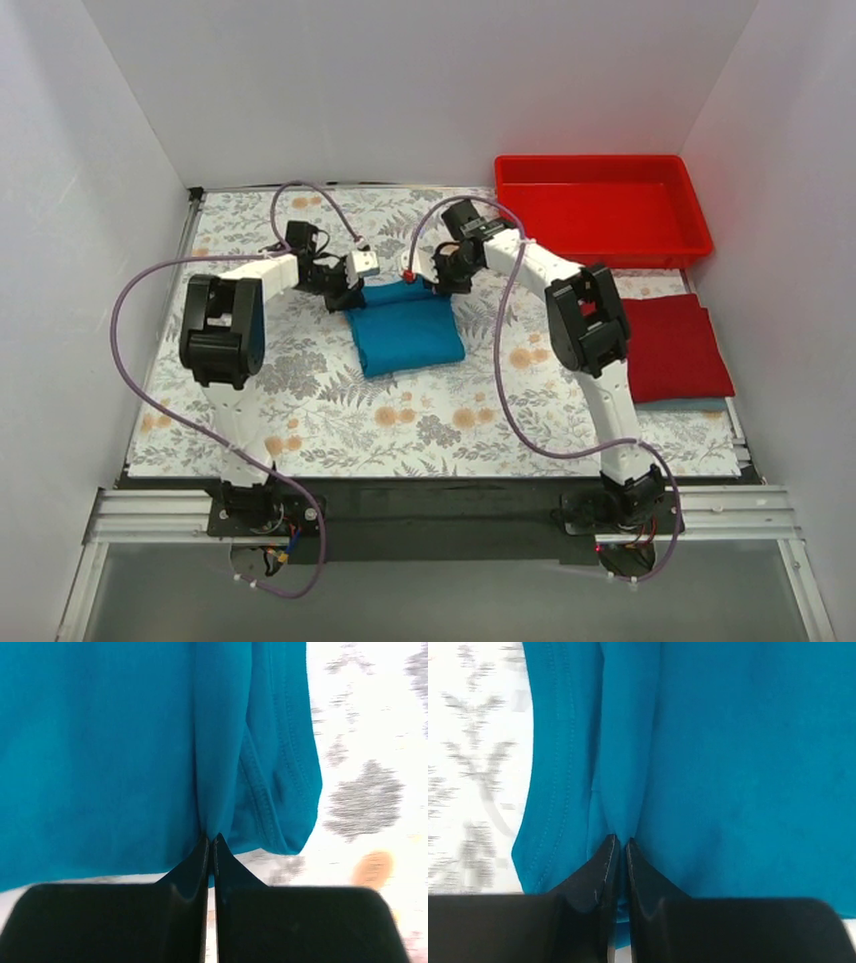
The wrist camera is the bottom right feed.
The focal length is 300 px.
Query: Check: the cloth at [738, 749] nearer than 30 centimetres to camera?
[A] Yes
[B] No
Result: A
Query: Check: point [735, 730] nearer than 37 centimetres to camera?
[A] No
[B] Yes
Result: B
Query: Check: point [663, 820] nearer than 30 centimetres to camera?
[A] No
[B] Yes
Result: B
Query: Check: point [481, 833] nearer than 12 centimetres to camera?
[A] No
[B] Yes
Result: A
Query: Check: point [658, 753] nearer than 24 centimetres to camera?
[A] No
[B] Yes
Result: B
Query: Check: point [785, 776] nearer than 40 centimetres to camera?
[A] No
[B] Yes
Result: B
